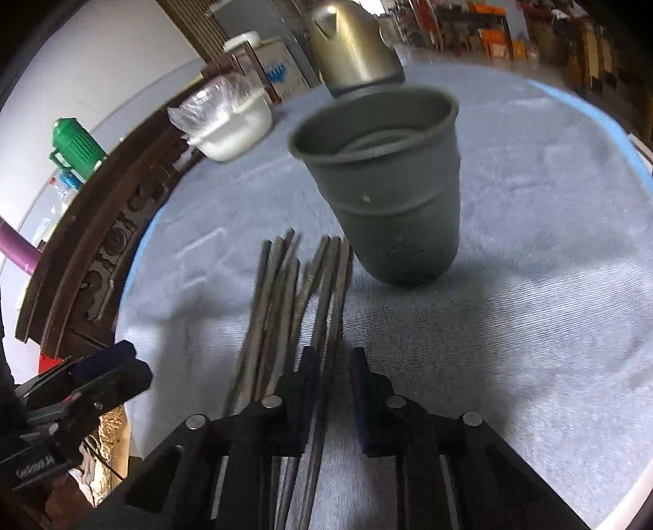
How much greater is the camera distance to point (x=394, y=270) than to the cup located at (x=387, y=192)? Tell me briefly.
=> 4.8 centimeters farther.
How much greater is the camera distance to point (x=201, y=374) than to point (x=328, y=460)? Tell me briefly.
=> 6.5 centimeters farther.
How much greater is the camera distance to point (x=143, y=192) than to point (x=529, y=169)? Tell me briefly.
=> 27.9 centimeters farther.
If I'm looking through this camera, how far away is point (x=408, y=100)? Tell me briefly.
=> Around 9.6 centimeters.
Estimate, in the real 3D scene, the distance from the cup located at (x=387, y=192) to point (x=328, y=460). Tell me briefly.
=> Estimated: 13.7 centimeters.
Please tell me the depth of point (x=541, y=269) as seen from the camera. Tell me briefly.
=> Depth: 11.3 centimeters.
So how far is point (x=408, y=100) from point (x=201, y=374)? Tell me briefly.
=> About 23.9 centimeters apart.
